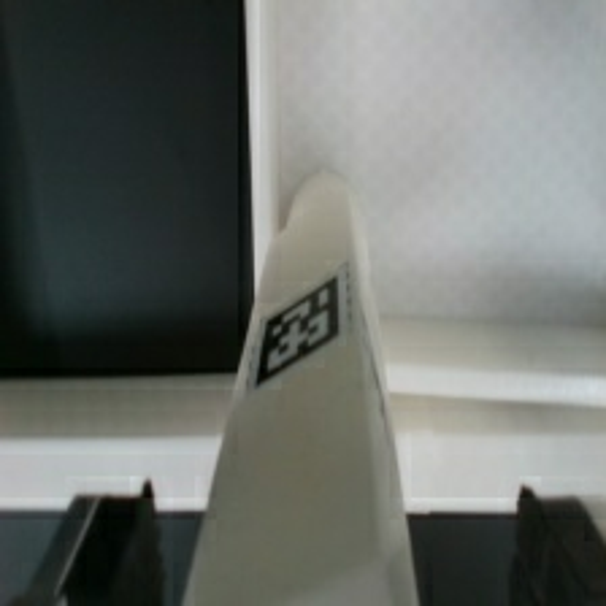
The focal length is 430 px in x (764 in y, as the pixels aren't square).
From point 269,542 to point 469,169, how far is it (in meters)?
0.136

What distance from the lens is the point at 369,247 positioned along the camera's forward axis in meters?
0.180

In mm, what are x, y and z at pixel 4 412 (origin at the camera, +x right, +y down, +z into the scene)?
(-137, 29, 193)

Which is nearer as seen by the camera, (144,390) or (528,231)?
(528,231)

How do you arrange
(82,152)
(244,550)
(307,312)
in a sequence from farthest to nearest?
1. (82,152)
2. (307,312)
3. (244,550)

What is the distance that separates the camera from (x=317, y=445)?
7.6cm

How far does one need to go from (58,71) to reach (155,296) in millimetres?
63

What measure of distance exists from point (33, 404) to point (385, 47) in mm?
177

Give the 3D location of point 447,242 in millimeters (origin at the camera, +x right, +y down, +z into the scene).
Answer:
(59, -13, 178)

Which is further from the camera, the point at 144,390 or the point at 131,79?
the point at 144,390

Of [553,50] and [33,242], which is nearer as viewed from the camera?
[553,50]

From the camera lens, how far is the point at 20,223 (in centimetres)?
18.8

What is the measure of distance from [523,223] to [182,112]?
0.463 feet

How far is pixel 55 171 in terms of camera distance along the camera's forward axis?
18.3 centimetres

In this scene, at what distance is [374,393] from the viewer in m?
0.083

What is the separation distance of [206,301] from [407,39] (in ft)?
0.342

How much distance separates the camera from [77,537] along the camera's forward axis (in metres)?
0.074

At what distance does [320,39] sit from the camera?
16.4cm

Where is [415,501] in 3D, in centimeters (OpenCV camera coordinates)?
(4.3, 4.6, 17.2)

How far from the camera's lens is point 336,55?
165 millimetres

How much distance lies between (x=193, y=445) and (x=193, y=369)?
0.098 ft

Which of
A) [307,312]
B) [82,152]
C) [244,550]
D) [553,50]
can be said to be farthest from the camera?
[82,152]

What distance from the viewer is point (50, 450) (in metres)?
0.180
